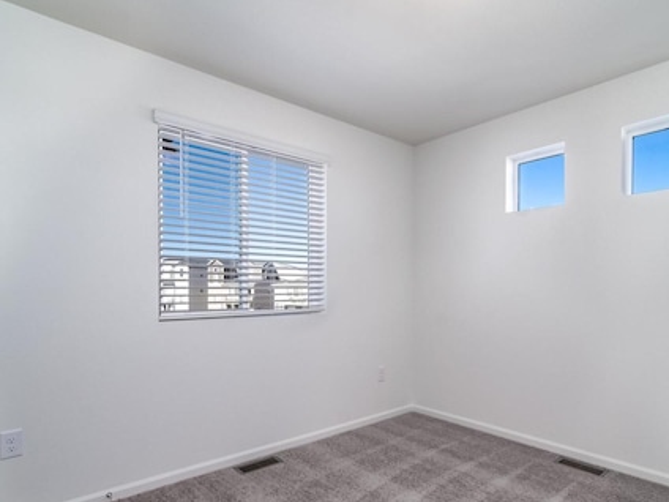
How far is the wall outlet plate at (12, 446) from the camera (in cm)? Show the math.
Opposite edges: (11, 429), (11, 459)
True size ≈ 14.0 cm
Apparent size = 459 − 429 = 30 px
Focal length ≈ 420 px
Distance from the camera = focal length × true size ÷ apparent size = 420 × 14.0 ÷ 30 = 196.0 cm
